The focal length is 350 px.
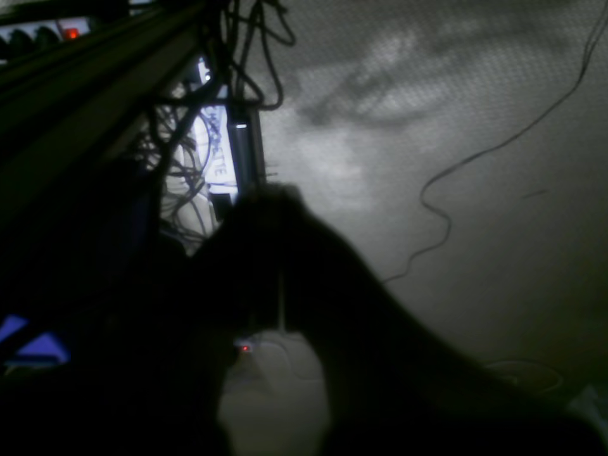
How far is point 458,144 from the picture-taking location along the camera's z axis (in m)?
0.526

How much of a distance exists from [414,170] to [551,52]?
0.213 meters

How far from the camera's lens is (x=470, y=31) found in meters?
0.442

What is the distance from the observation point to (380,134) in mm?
515

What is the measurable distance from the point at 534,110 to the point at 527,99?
0.070 feet

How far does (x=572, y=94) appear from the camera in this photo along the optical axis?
0.482 metres

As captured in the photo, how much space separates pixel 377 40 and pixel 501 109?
200 millimetres

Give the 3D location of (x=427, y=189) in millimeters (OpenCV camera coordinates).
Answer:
(192, -60, 567)

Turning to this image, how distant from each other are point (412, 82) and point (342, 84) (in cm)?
9.3

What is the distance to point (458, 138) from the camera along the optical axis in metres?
0.521

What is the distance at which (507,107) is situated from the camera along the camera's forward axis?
498 millimetres

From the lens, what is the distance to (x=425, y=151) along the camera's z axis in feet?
1.743

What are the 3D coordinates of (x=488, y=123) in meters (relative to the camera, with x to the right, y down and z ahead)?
(0.257, -0.147, 0.509)

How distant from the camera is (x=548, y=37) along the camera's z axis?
448mm

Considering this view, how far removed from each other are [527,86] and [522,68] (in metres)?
0.028

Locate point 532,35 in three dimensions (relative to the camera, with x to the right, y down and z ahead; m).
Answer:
(0.277, -0.236, 0.446)

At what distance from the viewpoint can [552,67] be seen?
468 millimetres

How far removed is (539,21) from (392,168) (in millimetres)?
242
